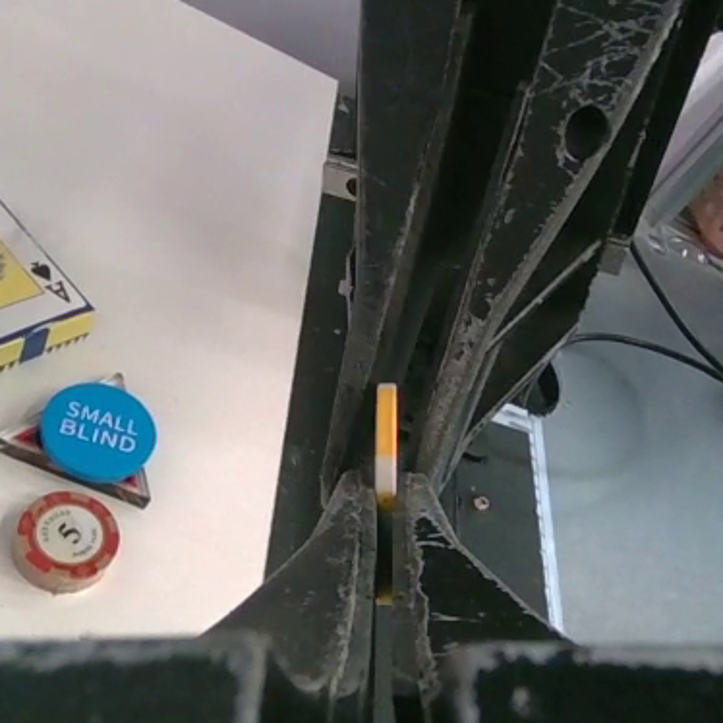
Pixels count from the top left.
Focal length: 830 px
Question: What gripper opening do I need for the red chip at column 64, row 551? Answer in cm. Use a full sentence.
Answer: Width-wise, the red chip at column 64, row 551 comes in at 3.9 cm.

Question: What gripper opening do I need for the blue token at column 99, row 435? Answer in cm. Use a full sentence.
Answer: Width-wise, the blue token at column 99, row 435 comes in at 4.9 cm.

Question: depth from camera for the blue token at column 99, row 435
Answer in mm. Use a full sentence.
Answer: The blue token at column 99, row 435 sits 368 mm from the camera.

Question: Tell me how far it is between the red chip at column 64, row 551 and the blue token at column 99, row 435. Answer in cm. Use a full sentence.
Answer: A string stretched from the red chip at column 64, row 551 to the blue token at column 99, row 435 would measure 5.8 cm.

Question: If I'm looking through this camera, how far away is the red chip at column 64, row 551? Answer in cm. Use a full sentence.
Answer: Relative to the camera, the red chip at column 64, row 551 sits at a depth of 33.1 cm.

